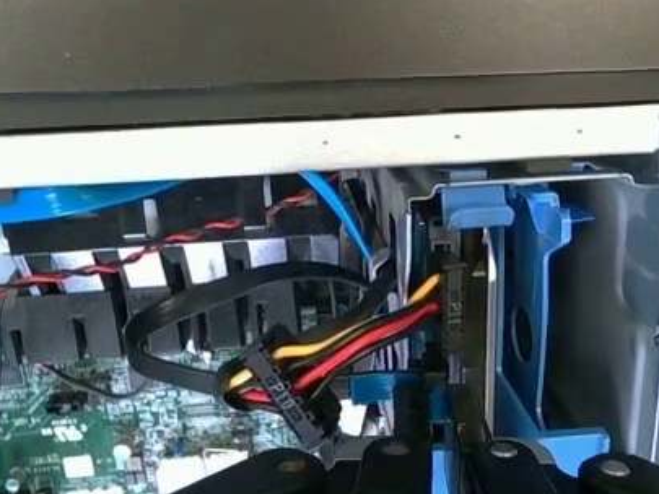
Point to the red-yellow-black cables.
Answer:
(340, 358)

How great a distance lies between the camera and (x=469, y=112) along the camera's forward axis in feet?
0.45

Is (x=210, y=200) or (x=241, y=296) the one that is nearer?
(x=210, y=200)

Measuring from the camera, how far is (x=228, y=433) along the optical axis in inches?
13.09

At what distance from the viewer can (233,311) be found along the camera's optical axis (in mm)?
230

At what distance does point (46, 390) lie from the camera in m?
0.32

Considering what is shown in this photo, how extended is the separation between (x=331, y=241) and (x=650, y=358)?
107 mm

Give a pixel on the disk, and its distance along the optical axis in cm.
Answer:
(456, 320), 17.0 cm

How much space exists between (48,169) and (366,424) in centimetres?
17.3

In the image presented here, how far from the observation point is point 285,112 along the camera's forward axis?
0.440ft

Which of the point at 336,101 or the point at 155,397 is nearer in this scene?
the point at 336,101

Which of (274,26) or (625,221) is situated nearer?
(274,26)

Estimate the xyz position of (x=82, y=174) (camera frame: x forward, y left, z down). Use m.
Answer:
(0.137, 0.051, -0.015)

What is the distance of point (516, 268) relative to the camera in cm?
20.7

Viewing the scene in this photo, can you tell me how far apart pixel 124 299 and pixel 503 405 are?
13.4 centimetres

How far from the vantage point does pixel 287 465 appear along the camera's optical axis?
0.10 m

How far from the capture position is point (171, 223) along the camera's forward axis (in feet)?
0.68

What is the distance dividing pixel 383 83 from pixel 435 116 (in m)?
0.01

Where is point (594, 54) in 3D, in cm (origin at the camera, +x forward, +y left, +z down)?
(13.3, -5.7, -4.2)
